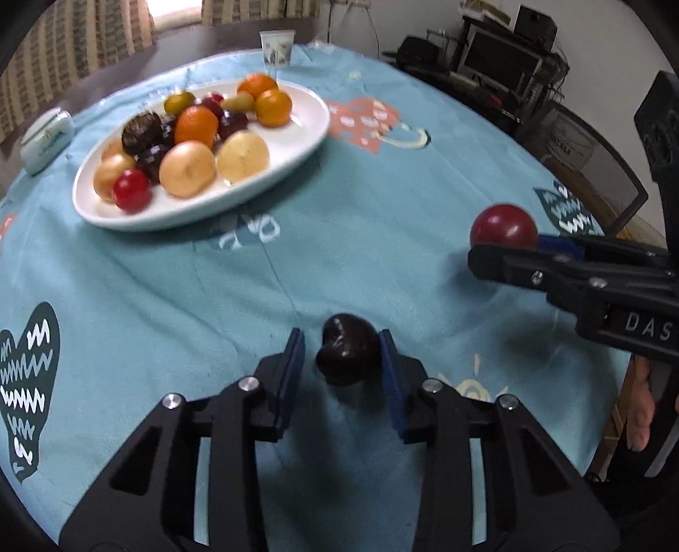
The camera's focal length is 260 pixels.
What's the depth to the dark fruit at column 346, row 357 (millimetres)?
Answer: 106
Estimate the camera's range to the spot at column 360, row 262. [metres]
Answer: 0.156
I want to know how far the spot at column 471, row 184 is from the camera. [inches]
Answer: 8.7
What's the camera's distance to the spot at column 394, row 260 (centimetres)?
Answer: 16.0
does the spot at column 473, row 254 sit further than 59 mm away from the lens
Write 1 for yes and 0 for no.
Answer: 1
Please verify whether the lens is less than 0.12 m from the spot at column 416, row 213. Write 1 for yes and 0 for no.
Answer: 0
